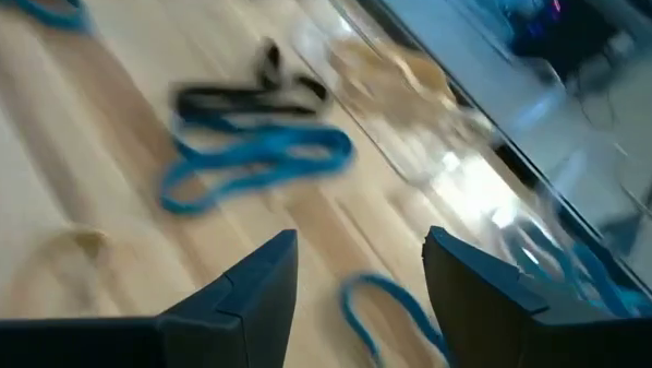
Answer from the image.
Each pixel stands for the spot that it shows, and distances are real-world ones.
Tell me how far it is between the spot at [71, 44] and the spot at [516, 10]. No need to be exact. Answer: About 3231 millimeters.
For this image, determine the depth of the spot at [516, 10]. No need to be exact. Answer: Somewhere near 2732 millimeters.
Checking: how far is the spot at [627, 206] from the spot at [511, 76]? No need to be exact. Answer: They're about 1034 millimeters apart.
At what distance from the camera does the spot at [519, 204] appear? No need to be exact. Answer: The depth is 395 millimeters.
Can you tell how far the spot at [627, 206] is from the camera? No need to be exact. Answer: The depth is 2058 millimeters.
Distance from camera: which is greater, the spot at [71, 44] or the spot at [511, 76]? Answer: The spot at [511, 76] is further.
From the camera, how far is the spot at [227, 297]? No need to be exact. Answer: Roughly 64 millimeters.
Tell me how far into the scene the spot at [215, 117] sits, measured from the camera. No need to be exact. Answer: 288 millimeters from the camera.
